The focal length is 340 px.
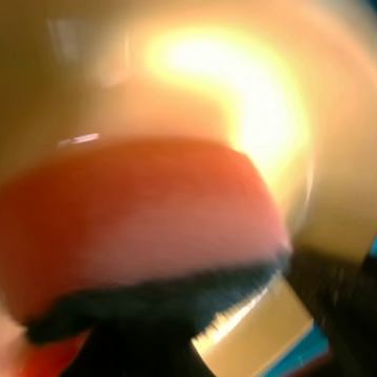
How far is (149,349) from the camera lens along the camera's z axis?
2.59 inches

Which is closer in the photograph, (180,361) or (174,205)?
(180,361)

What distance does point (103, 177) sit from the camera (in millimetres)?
75

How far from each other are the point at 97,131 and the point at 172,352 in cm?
4.6

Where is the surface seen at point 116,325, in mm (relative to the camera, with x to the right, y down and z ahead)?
(-15, 29, 71)

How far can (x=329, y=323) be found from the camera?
11.7 cm

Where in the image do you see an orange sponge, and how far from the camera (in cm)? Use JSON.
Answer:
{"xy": [135, 225], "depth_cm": 7.8}

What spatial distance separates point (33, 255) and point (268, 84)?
66 millimetres

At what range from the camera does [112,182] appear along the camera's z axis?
76 mm

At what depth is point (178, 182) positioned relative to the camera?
83mm

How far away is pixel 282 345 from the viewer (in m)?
0.141

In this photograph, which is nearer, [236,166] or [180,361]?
[180,361]

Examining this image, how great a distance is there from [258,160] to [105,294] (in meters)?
0.055

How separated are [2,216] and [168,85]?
4.5cm

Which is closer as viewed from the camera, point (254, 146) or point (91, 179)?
point (91, 179)

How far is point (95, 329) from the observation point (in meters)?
0.069

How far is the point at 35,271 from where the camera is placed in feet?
0.228

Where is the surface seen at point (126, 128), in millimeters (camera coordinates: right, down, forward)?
(-14, -13, 73)
